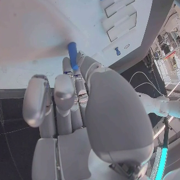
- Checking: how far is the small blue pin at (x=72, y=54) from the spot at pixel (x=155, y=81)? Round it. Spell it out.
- thirty-two inches
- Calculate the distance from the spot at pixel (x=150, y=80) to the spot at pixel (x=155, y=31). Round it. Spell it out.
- twenty-one inches
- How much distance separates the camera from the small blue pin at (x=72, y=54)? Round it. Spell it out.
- five inches
